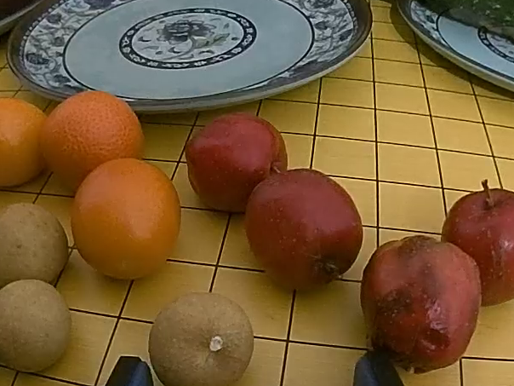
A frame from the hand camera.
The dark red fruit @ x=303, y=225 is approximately 3 cm in width.
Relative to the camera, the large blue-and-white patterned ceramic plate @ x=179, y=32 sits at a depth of 25 cm.
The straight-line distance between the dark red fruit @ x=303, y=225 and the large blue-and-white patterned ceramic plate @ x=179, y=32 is 16 cm.
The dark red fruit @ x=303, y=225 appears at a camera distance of 13 cm.
